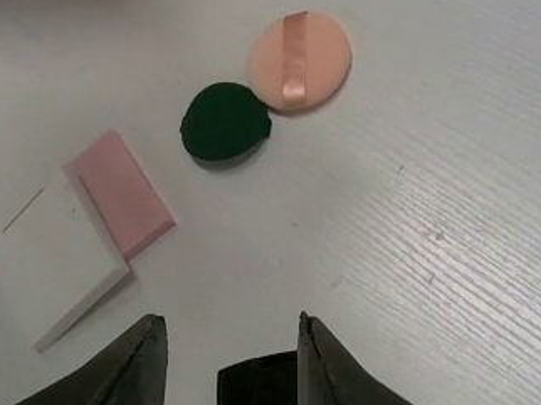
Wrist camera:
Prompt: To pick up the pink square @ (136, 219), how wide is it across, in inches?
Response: Approximately 1.3 inches

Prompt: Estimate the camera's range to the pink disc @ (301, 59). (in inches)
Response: Approximately 14.3 inches

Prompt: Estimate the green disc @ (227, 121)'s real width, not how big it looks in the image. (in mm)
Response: Approximately 49 millimetres

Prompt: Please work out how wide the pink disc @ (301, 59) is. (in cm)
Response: Approximately 6.0 centimetres

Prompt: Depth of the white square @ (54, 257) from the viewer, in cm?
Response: Approximately 37.2 centimetres

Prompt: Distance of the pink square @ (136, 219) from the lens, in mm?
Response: Approximately 374 millimetres

